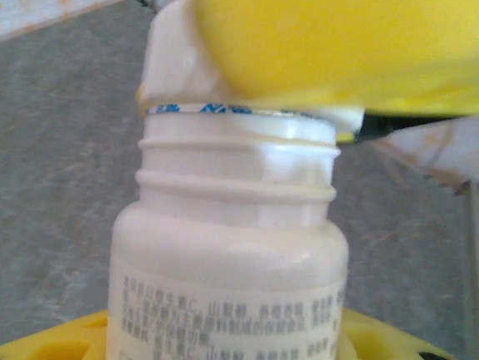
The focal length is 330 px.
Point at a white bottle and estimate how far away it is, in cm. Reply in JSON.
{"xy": [228, 263], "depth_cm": 4.8}
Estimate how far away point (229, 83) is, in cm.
4.3
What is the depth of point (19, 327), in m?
0.256
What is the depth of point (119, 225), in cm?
6.0
